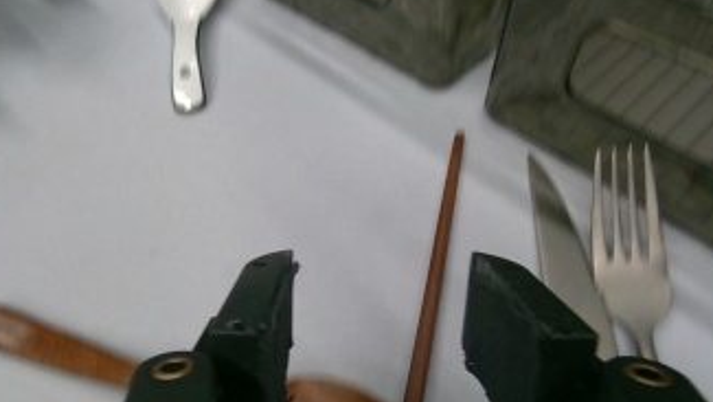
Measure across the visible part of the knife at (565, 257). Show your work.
Physical size ≈ 1.8 cm
Edges: (540, 267), (583, 251)
Apparent size = sqrt((583 - 540)^2 + (267 - 251)^2) = 46 px
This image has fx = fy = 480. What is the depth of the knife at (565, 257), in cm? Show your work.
Depth = focal length * physical size / apparent size = 480 * 1.8 / 46 = 18.8 cm
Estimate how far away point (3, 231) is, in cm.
21.9
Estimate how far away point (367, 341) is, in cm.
17.2
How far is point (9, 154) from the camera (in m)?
0.25
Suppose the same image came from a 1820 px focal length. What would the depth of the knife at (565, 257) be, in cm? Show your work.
Depth = focal length * physical size / apparent size = 1820 * 1.8 / 46 = 71.2 cm
